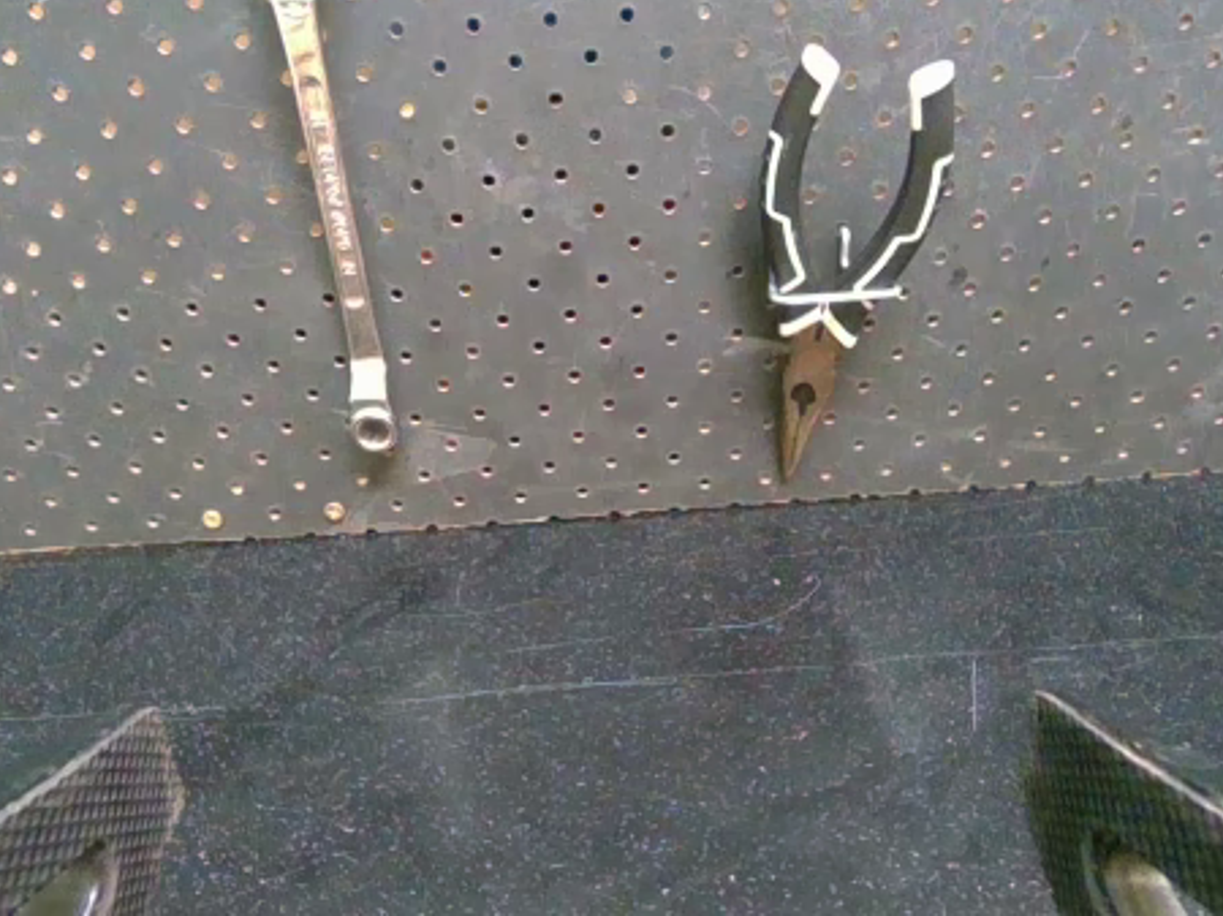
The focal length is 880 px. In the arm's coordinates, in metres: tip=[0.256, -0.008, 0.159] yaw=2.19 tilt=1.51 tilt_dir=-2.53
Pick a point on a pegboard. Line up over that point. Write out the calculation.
Pegboard: at (1140, 186)
Going straight down, the gripper lands: below the picture
Error right in the picture ≈ 0.195 m
Error up in the picture ≈ 0.275 m
Picture right, in the arm's axes = (cos(yaw), sin(yaw)) = (cos(2.19), sin(2.19)) = (-0.580, 0.814)
Picture up, in the arm's axes = (-sin(yaw), cos(yaw)) = (-0.814, -0.580)
Move = error right · picture right + error up · picture up = 0.195 · (-0.580, 0.814) + 0.275 · (-0.814, -0.580) = (-0.337, -0.001) m
Goal = tip + move = (0.256, -0.008) + (-0.337, -0.001) = (-0.081, -0.009) m
Length of the move = √((-0.337)² + (-0.001)²) = 0.337 m
Lined up before moving (within 0.02 m)? 0.337 ≥ 0.02, so no
